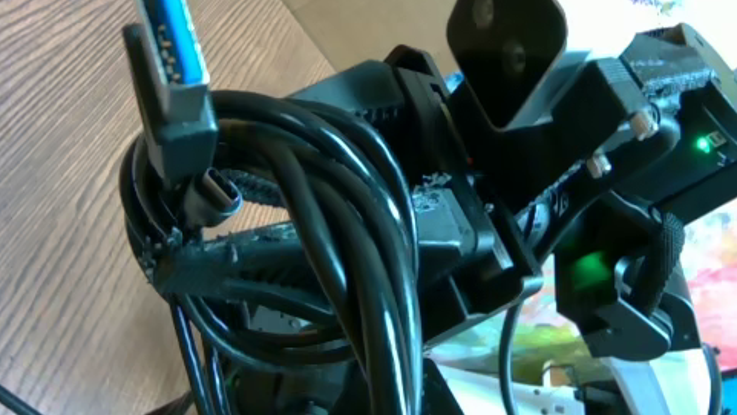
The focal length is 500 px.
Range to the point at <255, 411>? 17.1 inches.
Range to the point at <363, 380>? 3.1 inches.
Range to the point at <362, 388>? 3.0 inches.
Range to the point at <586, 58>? 4.7 inches.
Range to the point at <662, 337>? 9.2 inches.
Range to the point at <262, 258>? 4.9 inches.
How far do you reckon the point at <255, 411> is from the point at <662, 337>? 13.1 inches.
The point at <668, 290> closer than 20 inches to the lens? Yes.
